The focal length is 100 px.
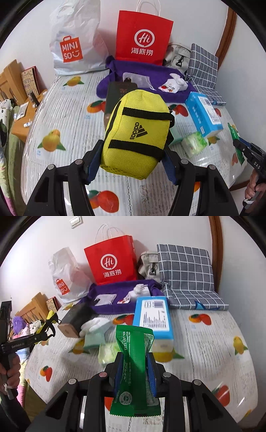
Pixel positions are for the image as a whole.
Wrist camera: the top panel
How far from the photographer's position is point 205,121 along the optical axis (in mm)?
243

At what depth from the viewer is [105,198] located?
148 mm

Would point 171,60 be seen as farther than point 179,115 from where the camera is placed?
Yes

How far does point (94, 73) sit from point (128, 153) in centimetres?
39.6

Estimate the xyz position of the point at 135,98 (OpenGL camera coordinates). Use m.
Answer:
(0.004, 0.021, -0.119)

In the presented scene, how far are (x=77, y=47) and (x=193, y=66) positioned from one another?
494mm

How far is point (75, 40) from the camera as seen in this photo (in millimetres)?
231

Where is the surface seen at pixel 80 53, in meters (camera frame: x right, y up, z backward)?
(-0.177, 0.217, -0.277)

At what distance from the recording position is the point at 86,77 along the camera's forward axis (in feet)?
1.173

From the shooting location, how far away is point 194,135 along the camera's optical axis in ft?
0.774

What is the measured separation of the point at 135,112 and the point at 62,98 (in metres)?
0.296

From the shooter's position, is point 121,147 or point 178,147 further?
point 178,147

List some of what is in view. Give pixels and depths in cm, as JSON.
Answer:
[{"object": "dark rectangular box", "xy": [116, 92], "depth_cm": 23.6}, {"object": "fruit-print tablecloth", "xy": [66, 119], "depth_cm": 24.1}, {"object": "purple plush tray", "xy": [154, 80], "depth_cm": 40.5}]

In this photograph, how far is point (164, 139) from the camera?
3.79 inches

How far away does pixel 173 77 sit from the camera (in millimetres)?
375

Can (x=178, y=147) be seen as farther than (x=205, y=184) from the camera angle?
Yes

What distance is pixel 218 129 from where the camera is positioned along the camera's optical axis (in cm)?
22.5

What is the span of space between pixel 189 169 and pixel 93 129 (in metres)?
0.225
